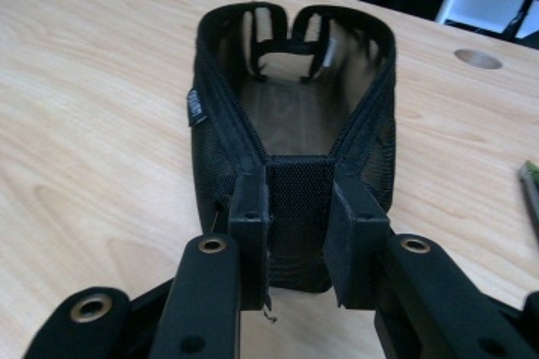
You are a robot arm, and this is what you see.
| camera-to-black pouch @ (290, 98) distance | 25.6 centimetres |
| object width the black pouch @ (290, 98) | 8.0 centimetres |
